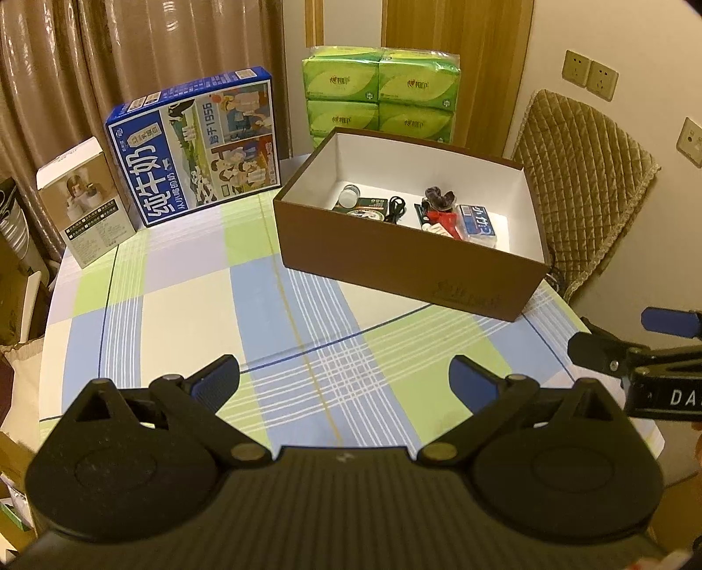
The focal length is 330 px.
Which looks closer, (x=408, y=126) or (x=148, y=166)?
(x=148, y=166)

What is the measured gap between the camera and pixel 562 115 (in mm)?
669

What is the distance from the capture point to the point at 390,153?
0.557 metres

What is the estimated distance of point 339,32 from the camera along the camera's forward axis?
2.387ft

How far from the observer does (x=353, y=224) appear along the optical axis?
1.247 feet

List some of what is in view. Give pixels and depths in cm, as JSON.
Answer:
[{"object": "brown box", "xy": [394, 259], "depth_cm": 40.1}, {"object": "small white product box", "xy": [86, 202], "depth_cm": 41.9}, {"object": "blue milk carton box", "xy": [198, 145], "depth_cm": 48.4}]

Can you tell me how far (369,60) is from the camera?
0.455 m

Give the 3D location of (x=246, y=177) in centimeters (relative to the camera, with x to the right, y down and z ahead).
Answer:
(-18.4, -19.1, 57.4)

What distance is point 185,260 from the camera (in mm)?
493

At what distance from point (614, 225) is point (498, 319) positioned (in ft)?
1.794

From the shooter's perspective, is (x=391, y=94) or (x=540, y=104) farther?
(x=540, y=104)

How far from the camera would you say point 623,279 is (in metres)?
0.691

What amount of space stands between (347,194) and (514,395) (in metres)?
0.506

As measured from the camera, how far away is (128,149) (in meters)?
0.423

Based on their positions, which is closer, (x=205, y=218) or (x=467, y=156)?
(x=467, y=156)

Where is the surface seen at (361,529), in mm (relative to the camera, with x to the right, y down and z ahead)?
(3, 40, 40)

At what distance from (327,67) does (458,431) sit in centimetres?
57.4

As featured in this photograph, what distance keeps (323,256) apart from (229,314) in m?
0.152
